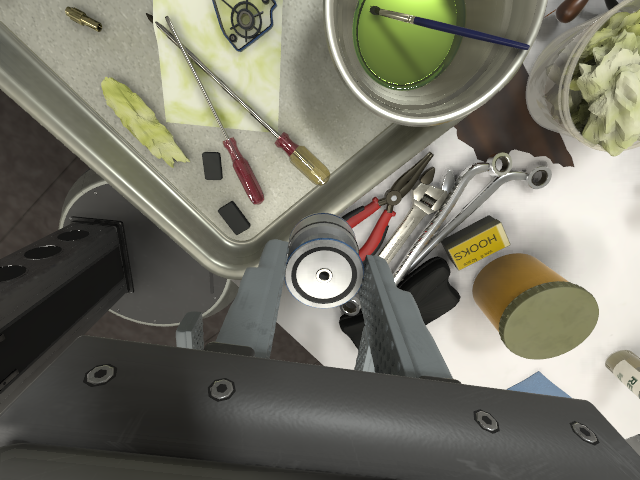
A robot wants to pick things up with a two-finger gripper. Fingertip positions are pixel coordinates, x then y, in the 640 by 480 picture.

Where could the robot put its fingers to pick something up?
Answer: [[220, 225], [249, 210]]

